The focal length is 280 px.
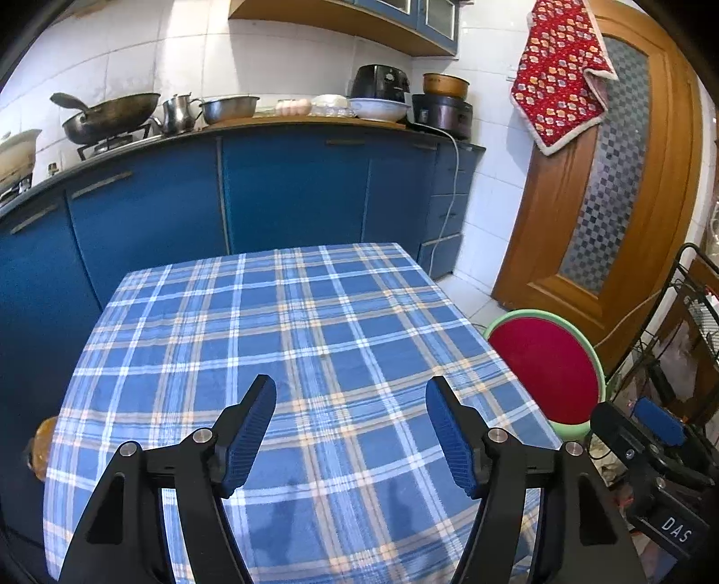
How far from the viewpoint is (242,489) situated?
0.174 meters

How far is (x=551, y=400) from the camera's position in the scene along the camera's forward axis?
427 millimetres

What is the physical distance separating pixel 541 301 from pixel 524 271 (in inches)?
6.94

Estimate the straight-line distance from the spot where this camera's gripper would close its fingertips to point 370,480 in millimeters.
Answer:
122

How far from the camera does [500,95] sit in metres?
0.917

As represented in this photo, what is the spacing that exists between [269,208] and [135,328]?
18.58 inches

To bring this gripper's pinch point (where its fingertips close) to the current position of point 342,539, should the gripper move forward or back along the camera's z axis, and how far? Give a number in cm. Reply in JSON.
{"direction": "forward", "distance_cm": 1.9}

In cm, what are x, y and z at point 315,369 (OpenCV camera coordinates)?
(-4.0, 6.6, 28.4)

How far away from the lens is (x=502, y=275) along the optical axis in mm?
1300

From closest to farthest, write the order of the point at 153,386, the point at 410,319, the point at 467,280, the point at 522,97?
the point at 153,386 → the point at 410,319 → the point at 522,97 → the point at 467,280

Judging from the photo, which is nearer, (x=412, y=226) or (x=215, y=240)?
(x=215, y=240)

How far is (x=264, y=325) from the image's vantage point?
13.08 inches

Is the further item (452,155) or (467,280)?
(467,280)

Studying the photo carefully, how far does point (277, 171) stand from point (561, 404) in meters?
0.818

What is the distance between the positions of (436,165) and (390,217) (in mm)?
323

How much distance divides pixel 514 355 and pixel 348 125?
2.351ft

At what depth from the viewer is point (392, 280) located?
0.436m

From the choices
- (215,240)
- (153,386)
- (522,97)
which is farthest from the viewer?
(522,97)

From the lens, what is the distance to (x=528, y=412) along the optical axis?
0.241 m

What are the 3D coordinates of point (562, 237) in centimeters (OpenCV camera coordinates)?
(94.9, -31.2, 97.0)

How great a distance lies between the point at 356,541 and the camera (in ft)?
0.490

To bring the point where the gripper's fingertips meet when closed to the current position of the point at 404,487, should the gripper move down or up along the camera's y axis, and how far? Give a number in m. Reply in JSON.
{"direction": "down", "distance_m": 0.111}

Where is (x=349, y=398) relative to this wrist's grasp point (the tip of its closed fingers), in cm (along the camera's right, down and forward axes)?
(-0.4, 5.4, 12.7)

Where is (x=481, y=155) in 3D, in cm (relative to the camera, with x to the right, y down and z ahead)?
(65.2, -77.5, 116.2)

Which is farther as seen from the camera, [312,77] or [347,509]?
[312,77]

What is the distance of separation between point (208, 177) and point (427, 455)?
2.134 ft

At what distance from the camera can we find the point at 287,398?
252 millimetres
